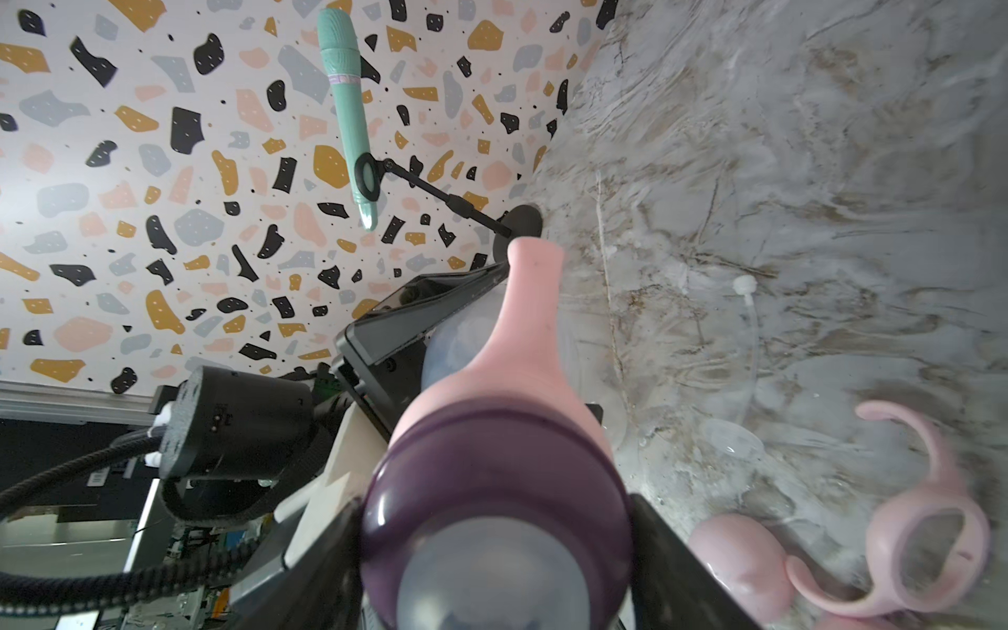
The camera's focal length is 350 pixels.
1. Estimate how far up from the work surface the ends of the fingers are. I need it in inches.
12.0 inches
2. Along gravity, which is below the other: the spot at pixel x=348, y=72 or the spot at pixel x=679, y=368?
the spot at pixel x=679, y=368
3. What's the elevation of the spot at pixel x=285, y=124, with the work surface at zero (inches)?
14.8 inches
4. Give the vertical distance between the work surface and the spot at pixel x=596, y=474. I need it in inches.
12.0 inches
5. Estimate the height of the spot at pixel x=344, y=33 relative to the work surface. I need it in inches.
13.8 inches
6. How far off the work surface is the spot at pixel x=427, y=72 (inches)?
8.6 inches
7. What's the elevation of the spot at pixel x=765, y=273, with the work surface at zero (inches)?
0.0 inches
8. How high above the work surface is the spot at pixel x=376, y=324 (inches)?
12.5 inches
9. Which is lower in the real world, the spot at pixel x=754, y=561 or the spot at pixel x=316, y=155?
the spot at pixel x=754, y=561
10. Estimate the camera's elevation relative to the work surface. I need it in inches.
14.7 inches
